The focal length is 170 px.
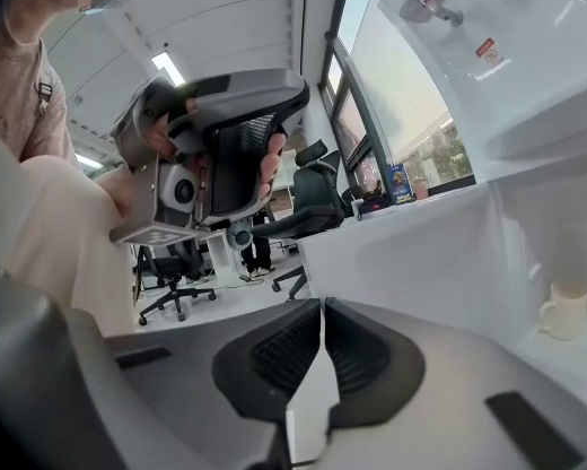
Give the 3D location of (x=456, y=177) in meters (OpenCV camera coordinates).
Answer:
(0.893, -0.300, 0.652)

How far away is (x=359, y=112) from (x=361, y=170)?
74.8cm

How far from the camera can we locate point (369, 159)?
159.9cm

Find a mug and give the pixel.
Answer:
(567, 311)

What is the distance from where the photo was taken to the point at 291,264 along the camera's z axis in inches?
83.39

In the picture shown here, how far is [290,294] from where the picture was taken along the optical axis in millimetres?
927

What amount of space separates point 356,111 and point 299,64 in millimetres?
1221

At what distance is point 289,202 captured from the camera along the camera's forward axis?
3088 mm

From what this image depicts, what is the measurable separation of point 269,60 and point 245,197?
2930 millimetres

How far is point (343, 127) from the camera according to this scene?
1960 mm

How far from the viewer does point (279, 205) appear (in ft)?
10.19

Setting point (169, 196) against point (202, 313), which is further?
point (202, 313)

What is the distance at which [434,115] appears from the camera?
623 mm

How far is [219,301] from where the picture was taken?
4.840 ft

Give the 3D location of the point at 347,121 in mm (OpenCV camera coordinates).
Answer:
(642, -1437, 1809)

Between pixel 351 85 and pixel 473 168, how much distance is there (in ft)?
5.66

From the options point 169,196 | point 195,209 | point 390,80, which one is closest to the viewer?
point 169,196

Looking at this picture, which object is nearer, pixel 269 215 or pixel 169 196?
pixel 169 196
